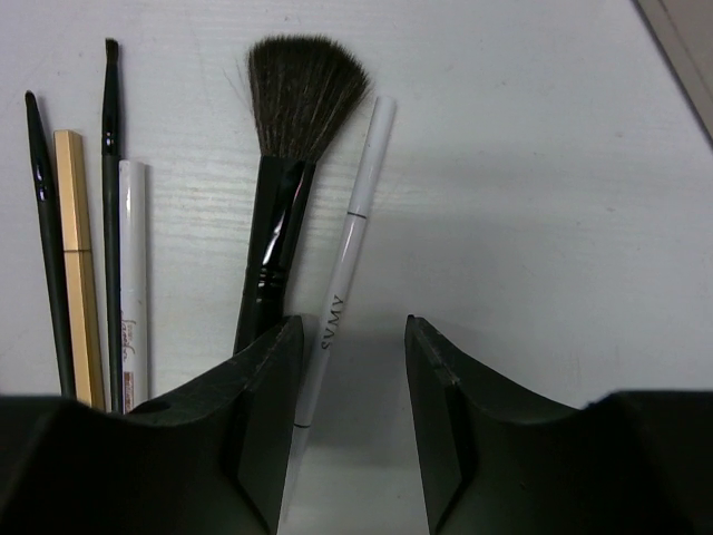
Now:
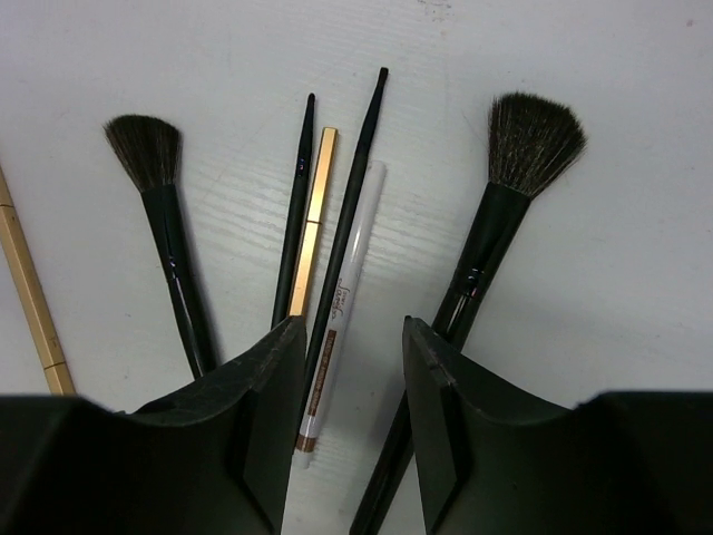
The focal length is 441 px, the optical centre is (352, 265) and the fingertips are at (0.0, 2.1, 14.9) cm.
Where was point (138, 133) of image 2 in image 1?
out of view
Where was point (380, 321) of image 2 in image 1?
[184, 348]
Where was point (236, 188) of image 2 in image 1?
out of view
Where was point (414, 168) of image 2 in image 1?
[182, 157]
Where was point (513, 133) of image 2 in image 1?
[285, 90]
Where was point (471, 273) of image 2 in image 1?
[262, 273]
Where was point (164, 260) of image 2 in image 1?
out of view
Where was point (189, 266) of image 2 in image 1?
out of view
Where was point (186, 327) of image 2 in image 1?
out of view
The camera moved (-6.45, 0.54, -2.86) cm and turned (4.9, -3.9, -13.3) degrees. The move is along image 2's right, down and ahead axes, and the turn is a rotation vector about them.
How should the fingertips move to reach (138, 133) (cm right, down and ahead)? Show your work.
In image 1: out of view, so can't triangulate
Depth by eye: about 18.1 cm
Right of the camera = (x - centre x) * depth / focal length = (138 - 352) * 18.1 / 441 = -8.8 cm
Down from the camera = (y - centre y) * depth / focal length = (133 - 265) * 18.1 / 441 = -5.4 cm
Offset = (right, down, depth) - fingertips = (-8.8, -5.4, 18.1) - (0.0, 2.1, 14.9) = (-8.8, -7.5, 3.2) cm
Between the fingers? no
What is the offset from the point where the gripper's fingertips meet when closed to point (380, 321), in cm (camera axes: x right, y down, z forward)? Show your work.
In image 1: (184, 348)
Lens distortion: small
Without the rotation = (184, 348) rotated by (-4.9, 3.9, 13.3) degrees = (196, 347)
Parallax in x = 196 - 380 = -184 px
Pixels from centre = 196 - 352 = -156 px
Depth = (focal length * move right - pixels from centre * move ahead) / parallax = (441 * (-6.45) - (-156) * (-2.86)) / (-184) = (-2844.45 - 446.16) / (-184) = -3290.61 / (-184) = 17.9 cm
Right of the camera = (x - centre x) * depth / focal length = (380 - 352) * 17.9 / 441 = 1.1 cm
Down from the camera = (y - centre y) * depth / focal length = (321 - 265) * 17.9 / 441 = 2.3 cm
Offset = (right, down, depth) - fingertips = (1.1, 2.3, 17.9) - (0.0, 2.1, 14.9) = (1.1, 0.2, 3.0) cm
Between the fingers? no
